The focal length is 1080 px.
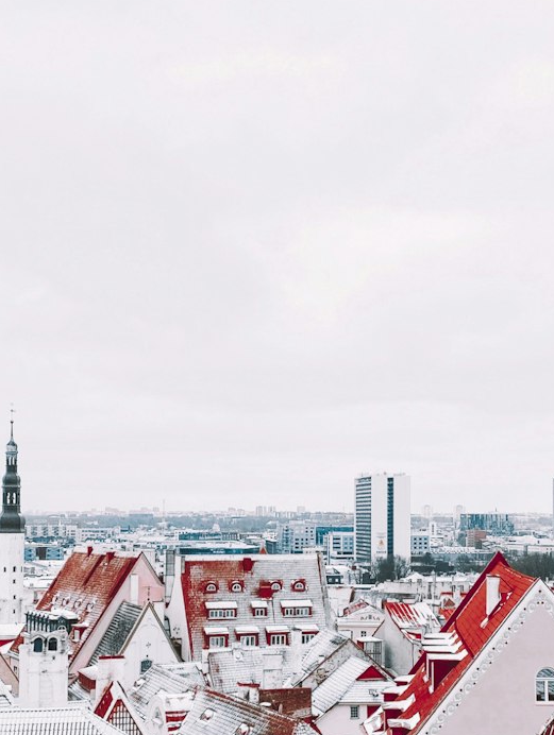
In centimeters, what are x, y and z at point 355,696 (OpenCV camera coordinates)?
(358, 1507, 4819)

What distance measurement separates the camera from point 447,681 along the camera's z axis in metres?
27.7

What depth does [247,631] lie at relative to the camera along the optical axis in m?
71.9

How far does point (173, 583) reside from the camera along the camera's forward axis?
259 feet

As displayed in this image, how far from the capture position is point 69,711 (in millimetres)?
27636

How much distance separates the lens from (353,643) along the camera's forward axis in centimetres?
6262

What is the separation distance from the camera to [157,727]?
142 ft

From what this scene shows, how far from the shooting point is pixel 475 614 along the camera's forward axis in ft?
107

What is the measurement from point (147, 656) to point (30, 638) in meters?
31.3

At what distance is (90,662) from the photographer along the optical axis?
66.6m

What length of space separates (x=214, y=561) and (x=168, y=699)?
29.7m

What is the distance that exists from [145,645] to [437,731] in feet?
140

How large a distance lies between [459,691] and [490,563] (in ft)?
30.9

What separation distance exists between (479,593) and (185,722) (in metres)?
18.8

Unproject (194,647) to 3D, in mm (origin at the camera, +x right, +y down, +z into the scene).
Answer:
(-5690, 19165, 72691)

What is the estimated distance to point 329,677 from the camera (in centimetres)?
5260

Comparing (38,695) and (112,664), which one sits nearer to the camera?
(38,695)

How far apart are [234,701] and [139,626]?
72.4 feet

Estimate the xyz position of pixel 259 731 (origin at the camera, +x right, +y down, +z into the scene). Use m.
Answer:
(-0.72, 14.84, 42.87)

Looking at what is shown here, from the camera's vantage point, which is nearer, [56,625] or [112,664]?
[56,625]
